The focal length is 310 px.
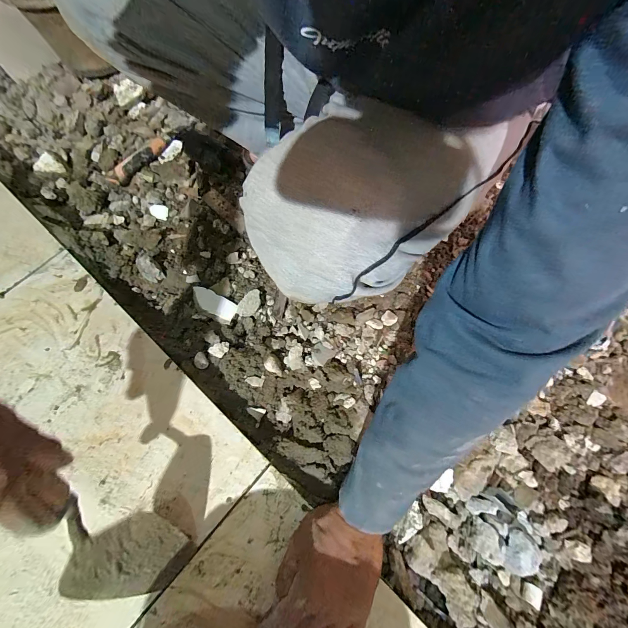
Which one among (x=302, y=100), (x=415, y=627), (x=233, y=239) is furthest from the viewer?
(x=233, y=239)

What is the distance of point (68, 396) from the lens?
42.4 centimetres

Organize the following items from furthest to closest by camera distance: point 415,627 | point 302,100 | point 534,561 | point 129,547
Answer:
point 302,100, point 534,561, point 415,627, point 129,547

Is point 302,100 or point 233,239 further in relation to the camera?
point 233,239

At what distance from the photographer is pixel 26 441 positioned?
0.763ft

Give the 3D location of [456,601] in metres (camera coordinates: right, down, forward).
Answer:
(0.158, 0.320, 0.343)

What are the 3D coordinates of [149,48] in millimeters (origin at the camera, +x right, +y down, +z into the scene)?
(-212, -340, 390)

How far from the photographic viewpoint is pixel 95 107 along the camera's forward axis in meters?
0.80

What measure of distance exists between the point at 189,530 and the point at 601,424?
1.796 feet

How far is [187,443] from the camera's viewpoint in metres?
0.39

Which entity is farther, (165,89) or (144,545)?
(165,89)

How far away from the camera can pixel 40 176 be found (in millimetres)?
681

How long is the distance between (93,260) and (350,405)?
508 millimetres

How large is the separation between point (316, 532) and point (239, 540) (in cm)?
9.9

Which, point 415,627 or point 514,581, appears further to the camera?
point 514,581

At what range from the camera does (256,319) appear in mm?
522

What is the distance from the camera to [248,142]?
55.6 cm

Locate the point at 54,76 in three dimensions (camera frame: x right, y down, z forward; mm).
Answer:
(-721, -659, 841)

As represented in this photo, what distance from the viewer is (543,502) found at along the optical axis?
0.39 m

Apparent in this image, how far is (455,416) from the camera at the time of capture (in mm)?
235

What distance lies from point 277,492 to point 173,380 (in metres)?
0.21

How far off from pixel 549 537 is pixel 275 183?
49.5cm

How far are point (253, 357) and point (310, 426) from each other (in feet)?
0.43
